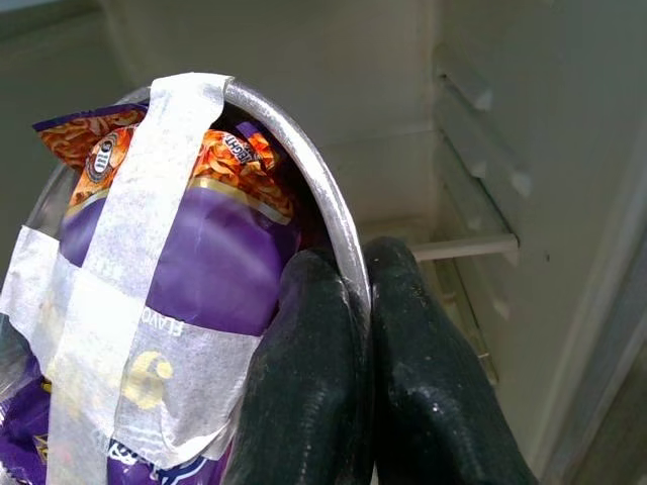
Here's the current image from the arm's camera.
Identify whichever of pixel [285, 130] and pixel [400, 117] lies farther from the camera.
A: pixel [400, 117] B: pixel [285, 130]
A
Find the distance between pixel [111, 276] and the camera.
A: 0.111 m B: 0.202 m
A
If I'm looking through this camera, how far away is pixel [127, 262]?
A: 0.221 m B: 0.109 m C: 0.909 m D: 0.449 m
B
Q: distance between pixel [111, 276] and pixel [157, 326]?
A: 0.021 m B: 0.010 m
A
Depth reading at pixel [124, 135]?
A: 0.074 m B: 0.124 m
B
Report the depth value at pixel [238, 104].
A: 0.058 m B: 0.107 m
B
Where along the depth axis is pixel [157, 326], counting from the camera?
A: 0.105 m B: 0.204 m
A
